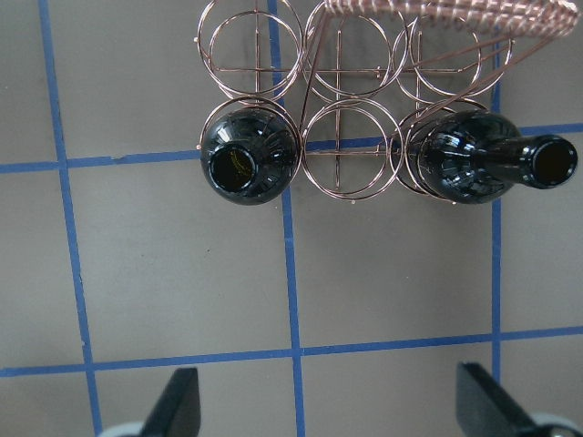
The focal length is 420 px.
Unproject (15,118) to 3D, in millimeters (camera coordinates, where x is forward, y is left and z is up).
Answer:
(457, 308, 106)

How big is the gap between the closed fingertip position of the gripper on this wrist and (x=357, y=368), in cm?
36.8

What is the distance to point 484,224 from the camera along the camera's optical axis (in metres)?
0.481

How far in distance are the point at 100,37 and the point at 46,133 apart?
12.0 centimetres

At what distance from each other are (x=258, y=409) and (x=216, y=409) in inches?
1.98

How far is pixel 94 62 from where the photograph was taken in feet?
1.479

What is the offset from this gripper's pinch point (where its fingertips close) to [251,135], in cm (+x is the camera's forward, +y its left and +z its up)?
(12.5, 4.1, 11.5)

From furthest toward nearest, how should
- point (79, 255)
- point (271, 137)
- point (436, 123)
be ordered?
point (79, 255) → point (436, 123) → point (271, 137)

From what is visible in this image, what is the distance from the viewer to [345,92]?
454 mm

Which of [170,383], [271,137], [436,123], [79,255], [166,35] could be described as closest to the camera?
[170,383]

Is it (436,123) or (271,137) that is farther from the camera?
(436,123)

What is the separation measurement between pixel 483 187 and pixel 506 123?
49 mm

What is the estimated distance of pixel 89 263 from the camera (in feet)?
1.574

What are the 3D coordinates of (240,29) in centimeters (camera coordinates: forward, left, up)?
(45.0, 6.1, 19.9)

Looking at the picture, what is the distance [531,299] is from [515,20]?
43.4 centimetres

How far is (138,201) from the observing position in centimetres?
47.1

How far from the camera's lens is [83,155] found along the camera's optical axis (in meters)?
0.464

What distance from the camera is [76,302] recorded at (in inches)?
19.11

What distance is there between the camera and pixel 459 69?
45.6 cm

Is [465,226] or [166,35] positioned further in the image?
[465,226]

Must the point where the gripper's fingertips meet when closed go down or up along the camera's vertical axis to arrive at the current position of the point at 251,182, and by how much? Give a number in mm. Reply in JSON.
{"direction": "up", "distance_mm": 77}

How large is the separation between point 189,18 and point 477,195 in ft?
1.131

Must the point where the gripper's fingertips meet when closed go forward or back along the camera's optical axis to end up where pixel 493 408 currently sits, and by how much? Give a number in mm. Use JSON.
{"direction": "back", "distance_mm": 43}

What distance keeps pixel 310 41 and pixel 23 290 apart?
1.410 feet

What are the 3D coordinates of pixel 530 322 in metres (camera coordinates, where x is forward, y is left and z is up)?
(0.497, -0.277, -0.127)

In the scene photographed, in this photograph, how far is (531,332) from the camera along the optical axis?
19.62 inches
